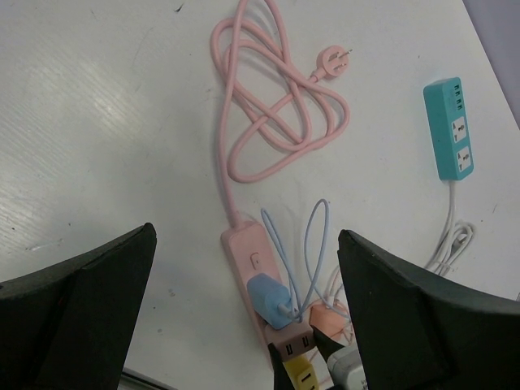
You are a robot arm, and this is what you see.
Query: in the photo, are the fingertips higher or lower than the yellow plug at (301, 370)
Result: higher
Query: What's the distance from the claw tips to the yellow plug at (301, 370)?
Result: 250 millimeters
